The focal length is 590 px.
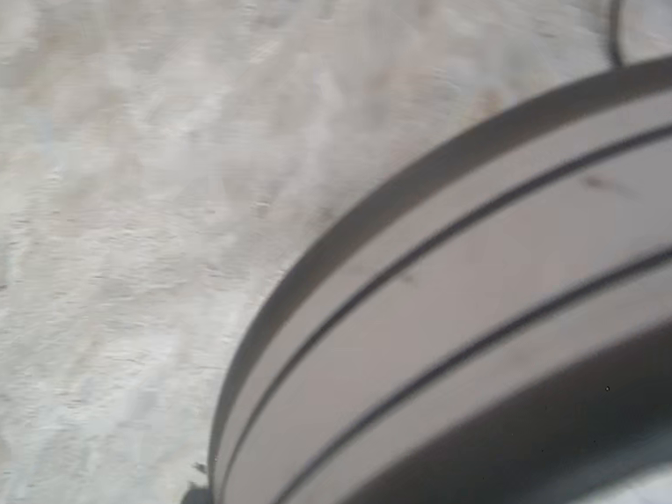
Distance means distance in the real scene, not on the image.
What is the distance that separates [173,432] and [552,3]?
0.29 meters

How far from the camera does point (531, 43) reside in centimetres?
33.4

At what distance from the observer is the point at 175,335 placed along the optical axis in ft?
0.98

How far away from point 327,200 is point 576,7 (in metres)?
0.17

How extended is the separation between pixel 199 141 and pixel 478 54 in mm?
156

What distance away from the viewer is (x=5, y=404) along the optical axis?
0.28 meters

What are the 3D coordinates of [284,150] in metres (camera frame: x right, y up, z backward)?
(-0.029, 0.049, -0.305)

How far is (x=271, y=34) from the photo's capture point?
300mm

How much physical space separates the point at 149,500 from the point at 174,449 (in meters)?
0.03

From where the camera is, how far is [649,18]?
1.143 feet

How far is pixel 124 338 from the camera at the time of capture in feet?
0.96

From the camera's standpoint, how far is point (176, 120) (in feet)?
0.95

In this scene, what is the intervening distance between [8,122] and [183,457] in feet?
0.60

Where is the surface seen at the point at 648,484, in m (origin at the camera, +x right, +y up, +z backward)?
(0.157, -0.110, -0.363)

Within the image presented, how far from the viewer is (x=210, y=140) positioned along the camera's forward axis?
296 millimetres

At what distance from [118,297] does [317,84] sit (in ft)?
0.48

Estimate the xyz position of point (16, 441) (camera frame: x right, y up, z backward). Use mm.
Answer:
(-161, -89, -282)

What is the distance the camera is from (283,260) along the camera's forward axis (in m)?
0.31
